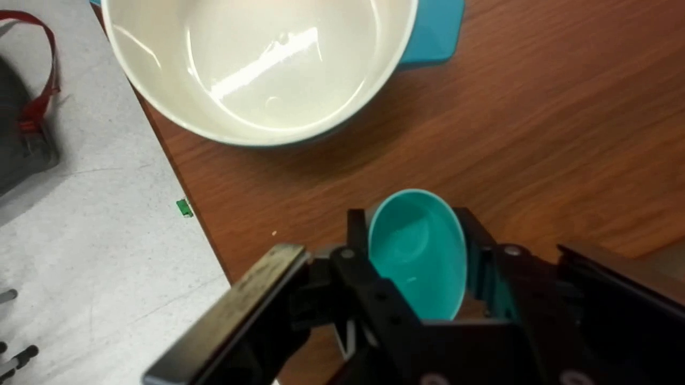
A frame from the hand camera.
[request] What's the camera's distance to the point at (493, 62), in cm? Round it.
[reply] 21 centimetres
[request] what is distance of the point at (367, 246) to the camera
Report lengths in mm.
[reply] 135 millimetres
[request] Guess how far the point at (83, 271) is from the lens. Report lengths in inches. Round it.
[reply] 39 inches
